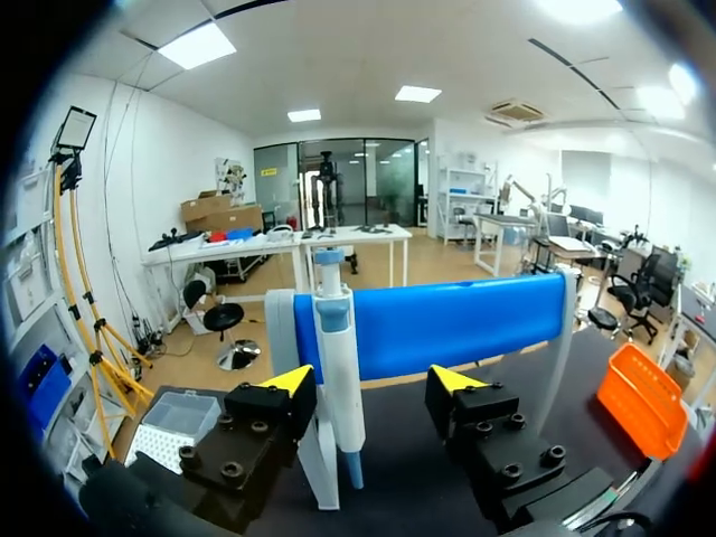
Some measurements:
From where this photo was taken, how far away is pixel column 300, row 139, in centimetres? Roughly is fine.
Roughly 470 cm
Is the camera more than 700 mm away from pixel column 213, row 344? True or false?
True
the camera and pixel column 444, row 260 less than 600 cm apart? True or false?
True
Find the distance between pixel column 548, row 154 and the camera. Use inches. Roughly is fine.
Roughly 152 in
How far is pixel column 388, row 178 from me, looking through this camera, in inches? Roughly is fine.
Roughly 211 in
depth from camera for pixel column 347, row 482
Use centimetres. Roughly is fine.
Roughly 23 cm
